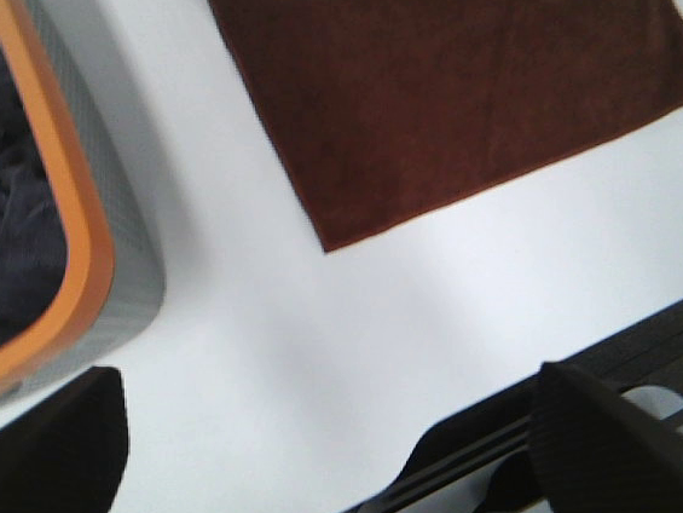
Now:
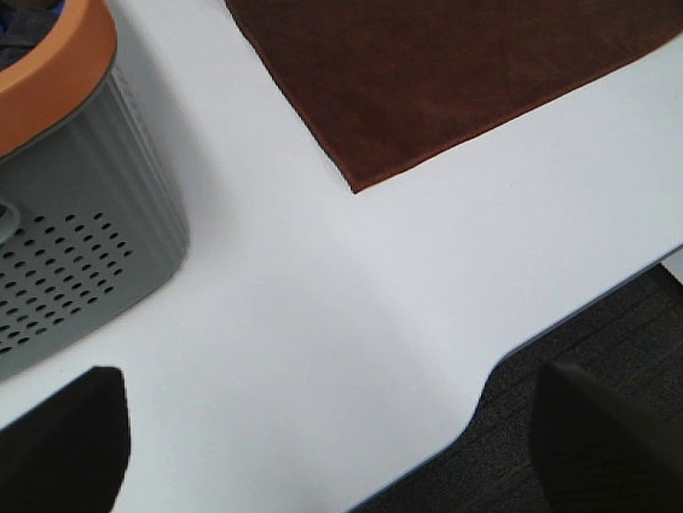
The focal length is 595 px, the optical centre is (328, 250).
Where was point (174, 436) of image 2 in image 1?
[149, 474]
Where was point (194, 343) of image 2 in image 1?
[168, 391]
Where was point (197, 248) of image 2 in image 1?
[174, 297]
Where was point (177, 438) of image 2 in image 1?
[151, 477]
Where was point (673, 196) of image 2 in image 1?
[605, 296]
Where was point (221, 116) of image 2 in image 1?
[203, 149]
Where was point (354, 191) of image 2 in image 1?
[326, 252]
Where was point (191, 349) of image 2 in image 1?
[165, 397]
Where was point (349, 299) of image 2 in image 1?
[309, 364]
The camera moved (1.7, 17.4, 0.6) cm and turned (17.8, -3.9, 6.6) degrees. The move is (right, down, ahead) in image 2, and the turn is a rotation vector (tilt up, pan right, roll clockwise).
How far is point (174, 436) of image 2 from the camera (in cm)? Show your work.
Match in image 1: (149, 474)
Lens distortion: small
Corrected for the turn = (149, 474) rotated by (-17.8, 3.9, -6.6) degrees = (205, 737)
Disparity in y = 737 - 436 = 301 px
Pixels from centre = 737 - 250 = 487 px
Depth = (focal length · move down - pixels from centre · move ahead) / disparity = (595 · 17.4 - 487 · 0.6) / 301 = (10353 - 292.2) / 301 = 10060.8 / 301 = 33.4 cm
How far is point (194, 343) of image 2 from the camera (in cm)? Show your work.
Match in image 1: (168, 391)
Lens distortion: small
Corrected for the turn = (168, 391) rotated by (-17.8, 3.9, -6.6) degrees = (223, 623)
Disparity in y = 623 - 343 = 280 px
Pixels from centre = 623 - 250 = 373 px
Depth = (focal length · move down - pixels from centre · move ahead) / disparity = (595 · 17.4 - 373 · 0.6) / 280 = (10353 - 223.8) / 280 = 10129.2 / 280 = 36.2 cm
